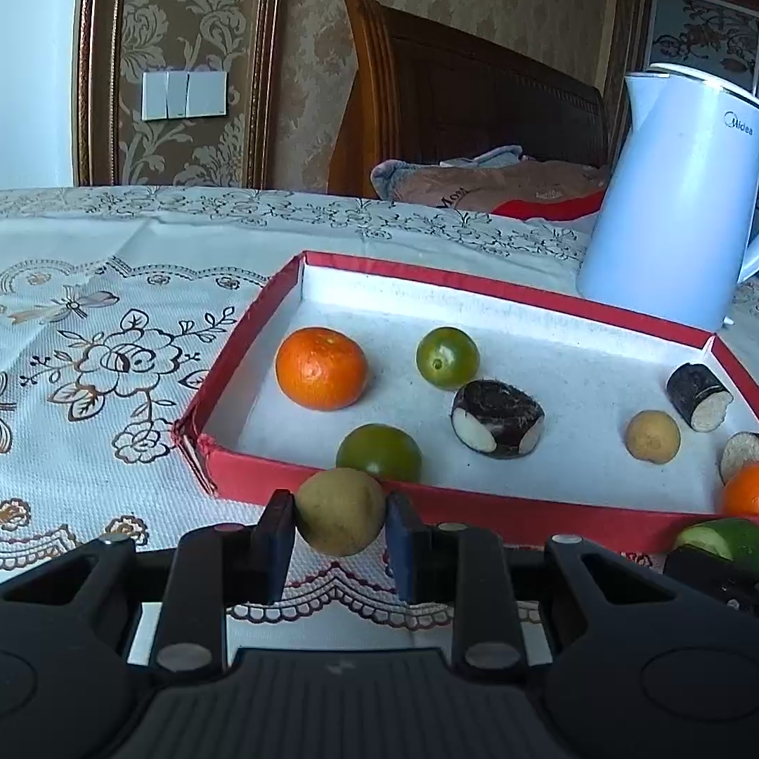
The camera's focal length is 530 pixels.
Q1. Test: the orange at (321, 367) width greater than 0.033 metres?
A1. Yes

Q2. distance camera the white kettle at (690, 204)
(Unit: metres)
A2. 0.330 metres

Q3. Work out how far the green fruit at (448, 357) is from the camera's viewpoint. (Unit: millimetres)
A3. 264 millimetres

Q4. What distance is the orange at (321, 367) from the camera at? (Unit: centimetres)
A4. 23.6 centimetres

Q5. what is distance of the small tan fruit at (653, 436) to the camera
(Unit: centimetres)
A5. 22.7 centimetres

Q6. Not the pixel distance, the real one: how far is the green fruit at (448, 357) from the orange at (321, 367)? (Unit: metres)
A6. 0.069 metres

